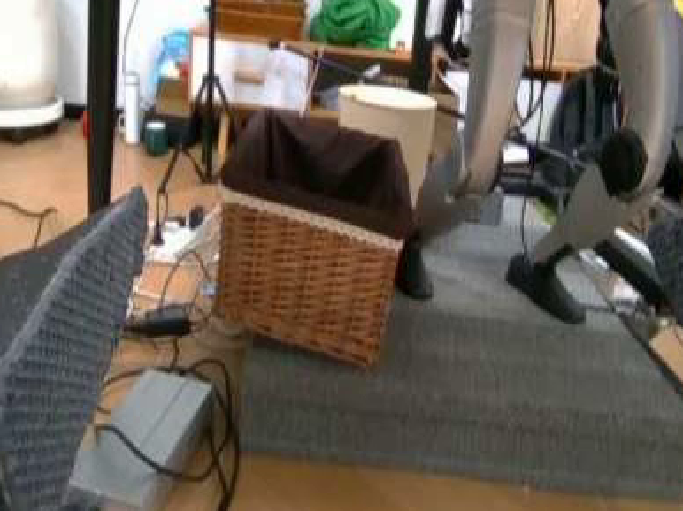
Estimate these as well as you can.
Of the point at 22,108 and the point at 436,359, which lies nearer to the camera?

The point at 436,359.

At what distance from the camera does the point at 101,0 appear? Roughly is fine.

About 86cm.

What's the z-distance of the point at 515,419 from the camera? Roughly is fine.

About 96cm.

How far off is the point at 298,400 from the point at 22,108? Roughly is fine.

About 179cm.

